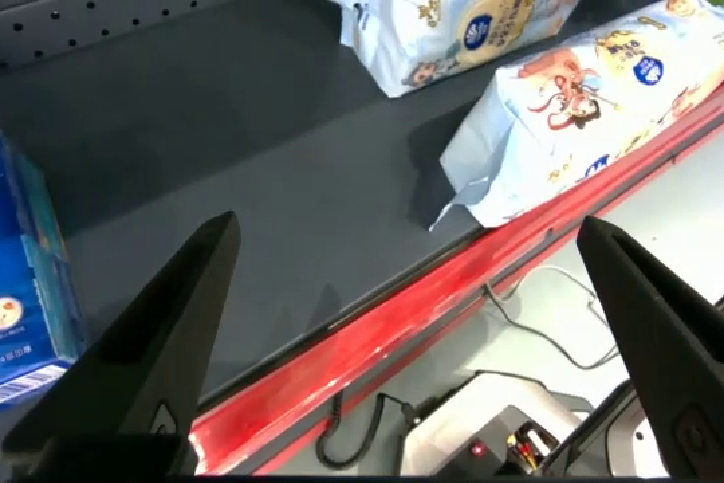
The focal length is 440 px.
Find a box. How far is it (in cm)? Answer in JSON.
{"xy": [18, 334], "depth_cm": 22.4}
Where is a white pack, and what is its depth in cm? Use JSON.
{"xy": [574, 105], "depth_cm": 27.0}
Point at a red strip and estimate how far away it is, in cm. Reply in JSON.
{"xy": [240, 427], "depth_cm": 28.0}
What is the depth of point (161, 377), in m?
0.079
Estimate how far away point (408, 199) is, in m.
0.349
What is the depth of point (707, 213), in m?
1.526
